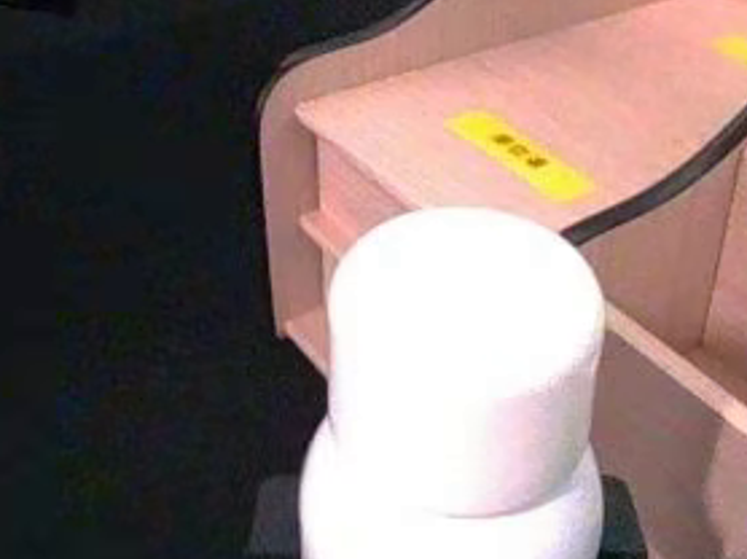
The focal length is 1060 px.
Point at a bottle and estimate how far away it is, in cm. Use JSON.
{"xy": [450, 493], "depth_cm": 12.2}
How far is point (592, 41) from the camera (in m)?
0.343
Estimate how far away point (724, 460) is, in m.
0.194
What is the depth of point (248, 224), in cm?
40.1
